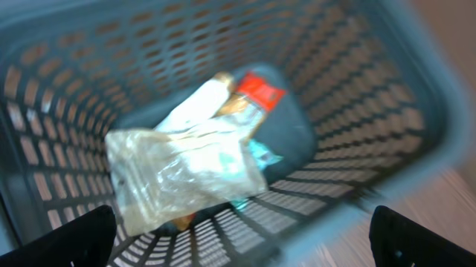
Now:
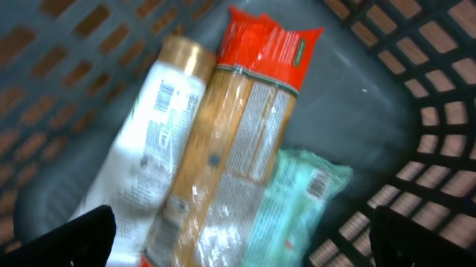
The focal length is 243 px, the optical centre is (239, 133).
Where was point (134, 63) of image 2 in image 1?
[201, 76]
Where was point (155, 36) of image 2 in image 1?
[215, 69]
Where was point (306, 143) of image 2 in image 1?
[264, 141]
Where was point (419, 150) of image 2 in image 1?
[313, 158]
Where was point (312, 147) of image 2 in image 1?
[267, 143]
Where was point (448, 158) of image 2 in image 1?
[321, 159]
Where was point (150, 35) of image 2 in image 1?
[214, 67]
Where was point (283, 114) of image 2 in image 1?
[259, 120]
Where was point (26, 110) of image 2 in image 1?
[159, 77]
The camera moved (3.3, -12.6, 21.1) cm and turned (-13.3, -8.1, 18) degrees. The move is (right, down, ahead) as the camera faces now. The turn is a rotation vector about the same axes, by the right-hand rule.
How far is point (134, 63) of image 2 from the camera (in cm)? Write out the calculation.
Same point in image 1: (201, 76)
Lens distortion: small
Without the rotation = (201, 76) rotated by (13.3, 8.1, -18) degrees = (208, 25)
Parallax in x = 208 - 134 = 74 px
Pixels from centre = 208 - 239 = -31 px
Depth = (focal length × move right - pixels from centre × move ahead) / parallax = (243 × 3.3 - (-31) × 21.1) / 74 = (801.9 - (-654.1)) / 74 = 1456 / 74 = 19.7 cm
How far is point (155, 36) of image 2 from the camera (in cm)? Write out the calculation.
Same point in image 1: (215, 69)
Lens distortion: small
Without the rotation = (215, 69) rotated by (13.3, 8.1, -18) degrees = (219, 12)
Parallax in x = 219 - 155 = 64 px
Pixels from centre = 219 - 239 = -20 px
Depth = (focal length × move right - pixels from centre × move ahead) / parallax = (243 × 3.3 - (-20) × 21.1) / 64 = (801.9 - (-422)) / 64 = 1223.9 / 64 = 19.1 cm
